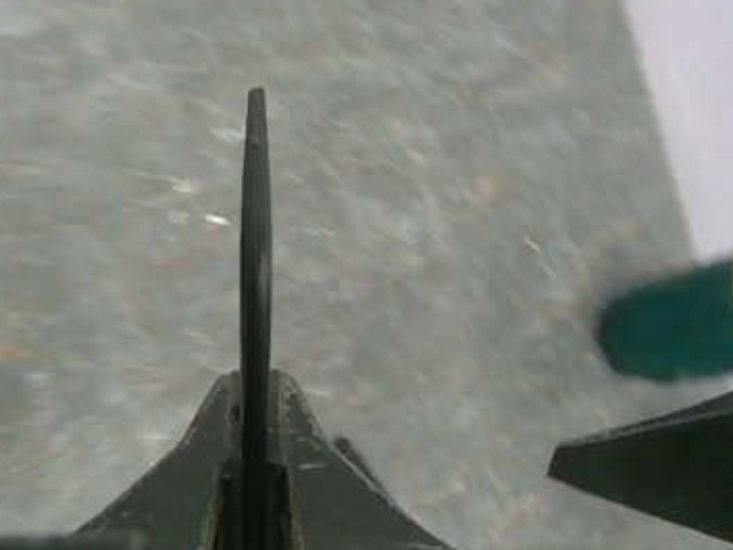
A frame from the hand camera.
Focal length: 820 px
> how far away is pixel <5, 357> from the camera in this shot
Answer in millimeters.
About 337 mm
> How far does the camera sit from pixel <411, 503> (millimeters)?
About 471 mm
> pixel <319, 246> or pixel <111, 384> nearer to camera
Pixel <111, 384>
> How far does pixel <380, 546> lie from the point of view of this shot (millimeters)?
About 76 mm
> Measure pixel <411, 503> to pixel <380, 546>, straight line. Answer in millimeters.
About 410 mm
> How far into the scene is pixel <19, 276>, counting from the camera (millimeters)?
About 350 mm
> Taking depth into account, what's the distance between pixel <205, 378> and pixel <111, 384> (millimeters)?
About 51 mm
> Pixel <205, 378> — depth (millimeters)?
About 401 mm
